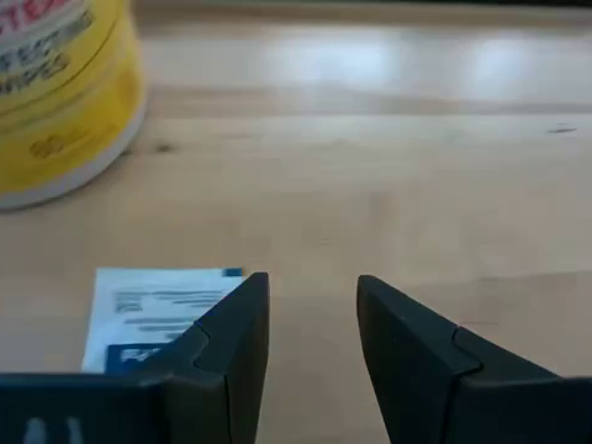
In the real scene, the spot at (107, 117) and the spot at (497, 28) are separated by 9 inches, point to point.
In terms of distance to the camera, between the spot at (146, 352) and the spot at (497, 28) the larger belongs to the spot at (497, 28).
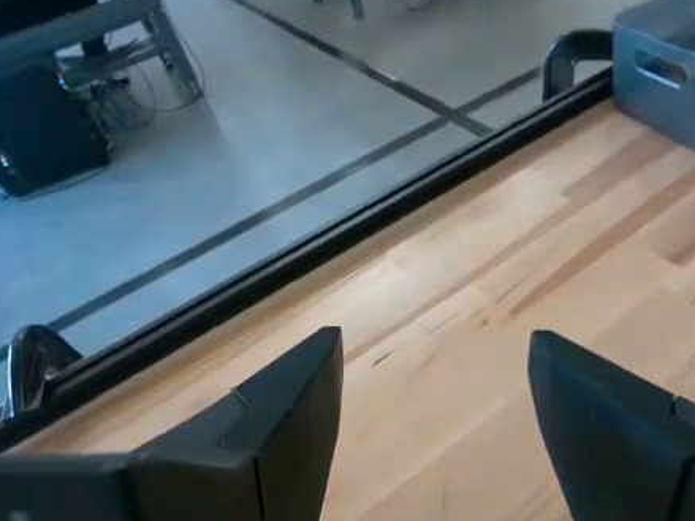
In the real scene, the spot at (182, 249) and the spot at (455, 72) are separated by 61 inches, point to point.
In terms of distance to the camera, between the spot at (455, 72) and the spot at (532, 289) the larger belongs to the spot at (455, 72).
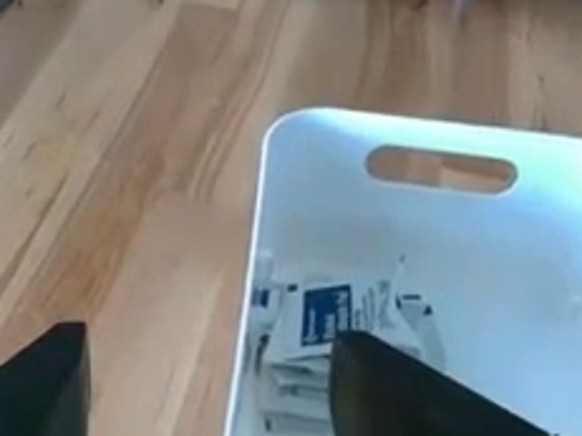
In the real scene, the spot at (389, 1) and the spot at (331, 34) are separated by 2 inches, point to point.
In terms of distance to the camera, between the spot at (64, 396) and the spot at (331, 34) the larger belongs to the spot at (331, 34).
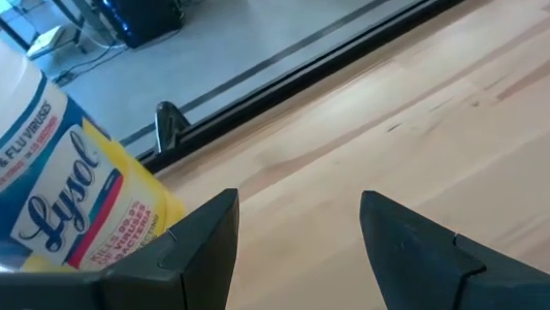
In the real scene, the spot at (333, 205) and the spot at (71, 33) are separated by 135 inches, point to point.
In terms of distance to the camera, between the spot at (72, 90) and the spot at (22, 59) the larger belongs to the spot at (72, 90).
